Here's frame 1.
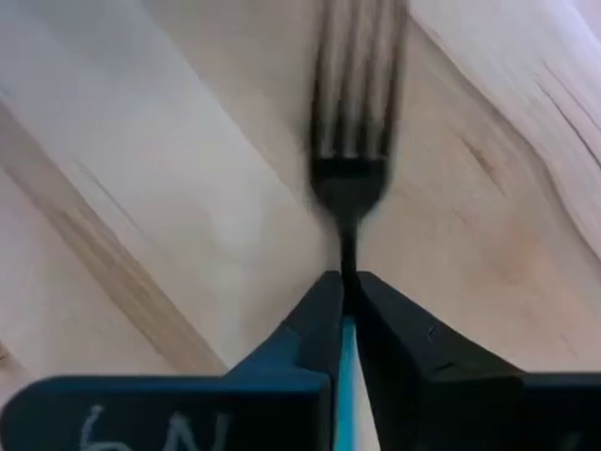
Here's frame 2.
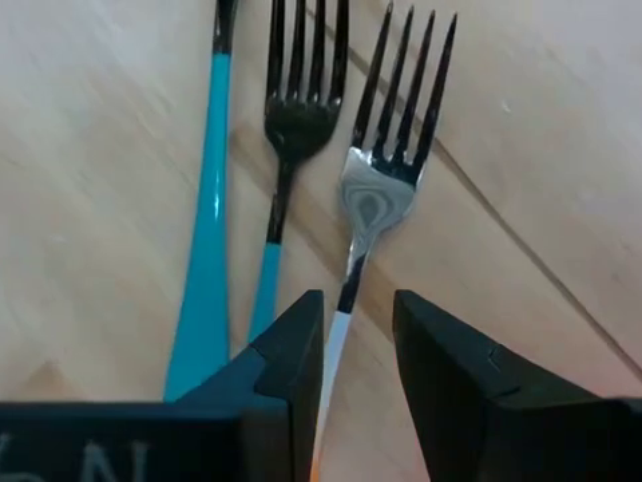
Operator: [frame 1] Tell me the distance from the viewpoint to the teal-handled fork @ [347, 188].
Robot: 10.4 centimeters
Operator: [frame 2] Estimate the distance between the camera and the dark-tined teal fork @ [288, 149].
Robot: 13.0 centimeters
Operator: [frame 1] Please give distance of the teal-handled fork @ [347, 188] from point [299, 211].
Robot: 1.4 centimeters
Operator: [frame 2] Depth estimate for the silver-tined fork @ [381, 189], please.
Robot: 12.6 centimeters
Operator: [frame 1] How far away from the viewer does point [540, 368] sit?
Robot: 10.8 centimeters
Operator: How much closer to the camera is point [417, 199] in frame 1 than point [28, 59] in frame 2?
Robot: 4.9 centimeters
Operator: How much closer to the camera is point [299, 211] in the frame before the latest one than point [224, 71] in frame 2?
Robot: 2.4 centimeters
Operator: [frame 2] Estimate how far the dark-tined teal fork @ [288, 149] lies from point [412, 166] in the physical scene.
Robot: 3.7 centimeters
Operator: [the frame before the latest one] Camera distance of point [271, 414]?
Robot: 3.3 centimeters
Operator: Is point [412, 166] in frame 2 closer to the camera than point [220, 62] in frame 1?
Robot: No
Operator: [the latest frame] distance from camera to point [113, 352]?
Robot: 14.7 centimeters
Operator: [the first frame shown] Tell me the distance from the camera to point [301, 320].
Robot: 7.6 centimeters
